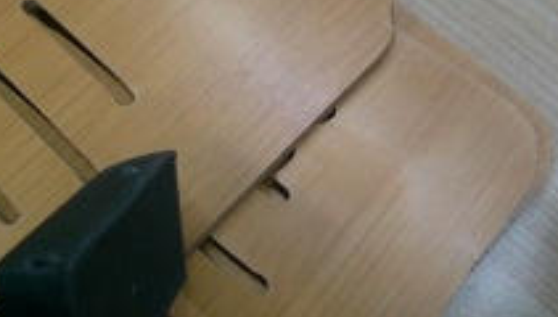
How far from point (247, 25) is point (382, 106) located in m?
0.034

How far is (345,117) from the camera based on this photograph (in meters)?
0.114

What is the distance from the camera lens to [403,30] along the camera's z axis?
0.120 meters

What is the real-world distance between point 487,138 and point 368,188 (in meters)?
0.025

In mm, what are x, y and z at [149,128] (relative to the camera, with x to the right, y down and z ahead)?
(-25, -6, 117)

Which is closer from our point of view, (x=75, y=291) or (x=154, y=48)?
(x=75, y=291)

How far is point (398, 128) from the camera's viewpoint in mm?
111

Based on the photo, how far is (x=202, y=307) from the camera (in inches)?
4.15

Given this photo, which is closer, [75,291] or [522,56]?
[75,291]

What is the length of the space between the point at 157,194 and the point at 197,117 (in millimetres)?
35

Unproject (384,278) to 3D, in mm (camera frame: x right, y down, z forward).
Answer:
(19, 22, 102)

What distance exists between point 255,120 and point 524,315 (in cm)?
6.4

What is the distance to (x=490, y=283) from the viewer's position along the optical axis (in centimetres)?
10.6

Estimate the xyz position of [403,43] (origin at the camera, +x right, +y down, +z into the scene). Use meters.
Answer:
(0.026, -0.024, 0.115)

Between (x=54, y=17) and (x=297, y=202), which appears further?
(x=54, y=17)

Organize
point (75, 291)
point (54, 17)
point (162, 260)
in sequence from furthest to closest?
point (54, 17)
point (162, 260)
point (75, 291)

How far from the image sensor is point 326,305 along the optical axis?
0.102 meters

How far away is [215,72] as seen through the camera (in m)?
0.119

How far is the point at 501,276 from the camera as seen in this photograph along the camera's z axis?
107 millimetres

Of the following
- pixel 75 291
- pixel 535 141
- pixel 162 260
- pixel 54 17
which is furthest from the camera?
pixel 54 17

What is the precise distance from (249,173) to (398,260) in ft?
0.106

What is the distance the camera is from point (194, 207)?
0.111 meters

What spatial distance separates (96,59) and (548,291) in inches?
4.02
